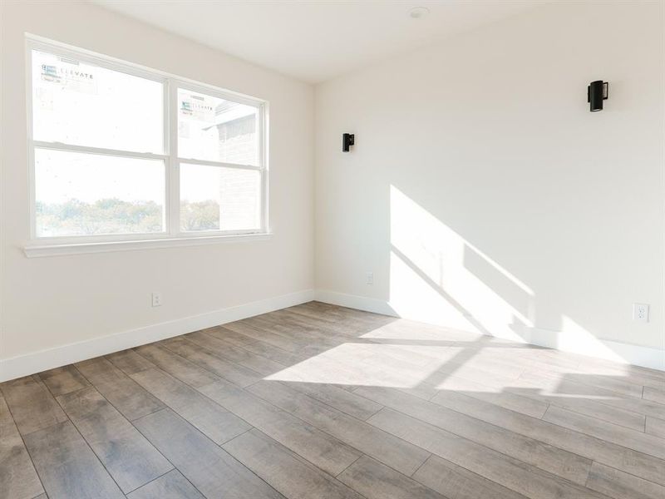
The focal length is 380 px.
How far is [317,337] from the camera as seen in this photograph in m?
3.46

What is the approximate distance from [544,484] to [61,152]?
3.62m

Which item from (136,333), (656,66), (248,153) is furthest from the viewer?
(248,153)

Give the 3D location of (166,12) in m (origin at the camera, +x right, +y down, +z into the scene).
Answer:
(-1.32, -1.89, 3.00)

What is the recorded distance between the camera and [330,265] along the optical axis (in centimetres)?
475

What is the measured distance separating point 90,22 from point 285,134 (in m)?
2.08

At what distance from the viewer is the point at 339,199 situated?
4594 millimetres

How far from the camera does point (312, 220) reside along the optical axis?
4891 mm

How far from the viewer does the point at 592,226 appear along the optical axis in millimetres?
2900

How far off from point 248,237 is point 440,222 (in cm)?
203

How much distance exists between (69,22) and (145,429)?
288cm

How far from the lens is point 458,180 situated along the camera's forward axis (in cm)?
358

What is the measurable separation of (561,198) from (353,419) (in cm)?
238

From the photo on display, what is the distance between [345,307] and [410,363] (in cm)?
179

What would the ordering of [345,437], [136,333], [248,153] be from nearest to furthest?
1. [345,437]
2. [136,333]
3. [248,153]

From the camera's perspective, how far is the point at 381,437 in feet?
6.28

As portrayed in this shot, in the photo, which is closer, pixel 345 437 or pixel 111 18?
pixel 345 437

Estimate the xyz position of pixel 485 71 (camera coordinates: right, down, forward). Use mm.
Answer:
(1360, -1582, 3361)

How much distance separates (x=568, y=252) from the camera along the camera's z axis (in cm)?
302

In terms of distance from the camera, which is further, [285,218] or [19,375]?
[285,218]

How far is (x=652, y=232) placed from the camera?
2670 mm

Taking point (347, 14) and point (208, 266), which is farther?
point (208, 266)

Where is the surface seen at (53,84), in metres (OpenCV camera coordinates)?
(-2.07, -1.23, 2.80)
